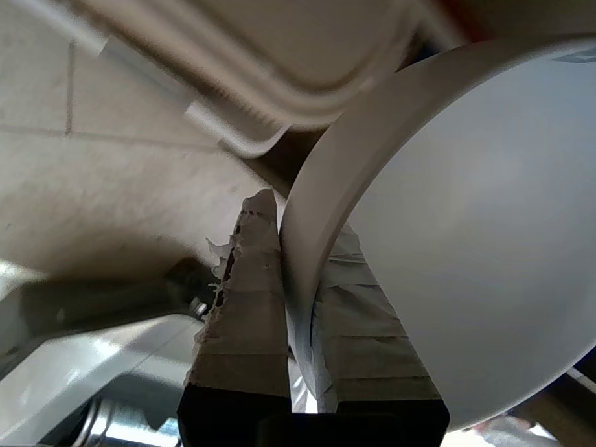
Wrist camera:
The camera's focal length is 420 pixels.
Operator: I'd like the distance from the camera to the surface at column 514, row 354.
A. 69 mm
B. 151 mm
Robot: B.
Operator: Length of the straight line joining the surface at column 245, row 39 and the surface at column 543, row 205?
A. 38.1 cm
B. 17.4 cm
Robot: B.
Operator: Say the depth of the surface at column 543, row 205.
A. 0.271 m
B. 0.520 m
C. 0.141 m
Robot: C.
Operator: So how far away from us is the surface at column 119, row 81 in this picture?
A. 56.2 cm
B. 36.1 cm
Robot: A.
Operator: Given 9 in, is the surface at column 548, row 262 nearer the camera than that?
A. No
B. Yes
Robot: B.
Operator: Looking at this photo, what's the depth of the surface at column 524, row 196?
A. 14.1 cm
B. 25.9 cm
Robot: A.
